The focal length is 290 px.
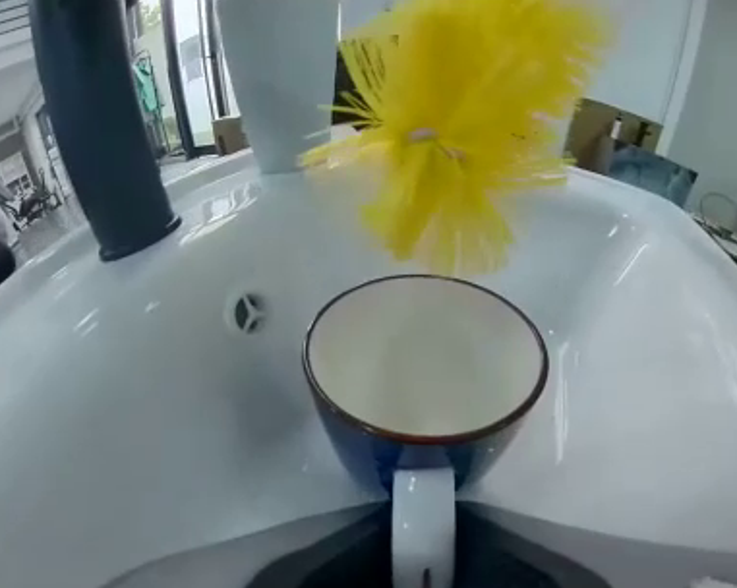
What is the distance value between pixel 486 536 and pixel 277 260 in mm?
139

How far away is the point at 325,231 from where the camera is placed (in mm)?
162

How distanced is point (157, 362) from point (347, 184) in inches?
6.32

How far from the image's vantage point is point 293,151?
204mm

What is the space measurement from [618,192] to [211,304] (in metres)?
0.336

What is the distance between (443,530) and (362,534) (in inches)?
0.95

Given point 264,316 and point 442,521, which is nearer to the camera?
point 442,521

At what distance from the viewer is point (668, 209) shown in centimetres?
20.0

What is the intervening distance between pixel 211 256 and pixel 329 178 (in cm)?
10.9

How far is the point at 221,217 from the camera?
0.157m

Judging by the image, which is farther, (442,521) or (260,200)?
(260,200)

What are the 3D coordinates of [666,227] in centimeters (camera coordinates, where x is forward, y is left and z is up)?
(16.4, -22.7, 6.7)

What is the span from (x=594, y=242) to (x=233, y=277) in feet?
0.696

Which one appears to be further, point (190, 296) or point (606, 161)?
point (606, 161)

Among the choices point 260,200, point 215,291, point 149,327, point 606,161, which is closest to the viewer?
point 149,327

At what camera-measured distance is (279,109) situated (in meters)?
0.184

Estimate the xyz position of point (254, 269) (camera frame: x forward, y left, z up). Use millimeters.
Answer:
(136, 53, 12)

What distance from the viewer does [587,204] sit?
19.9cm

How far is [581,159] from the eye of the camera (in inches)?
62.32

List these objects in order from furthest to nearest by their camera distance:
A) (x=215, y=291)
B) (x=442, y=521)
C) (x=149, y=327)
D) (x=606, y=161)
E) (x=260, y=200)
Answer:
(x=606, y=161), (x=260, y=200), (x=215, y=291), (x=149, y=327), (x=442, y=521)

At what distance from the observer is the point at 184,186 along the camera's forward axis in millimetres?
189

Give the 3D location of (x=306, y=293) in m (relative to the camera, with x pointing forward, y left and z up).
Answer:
(0.137, 0.029, 0.001)

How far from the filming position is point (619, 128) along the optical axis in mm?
1380
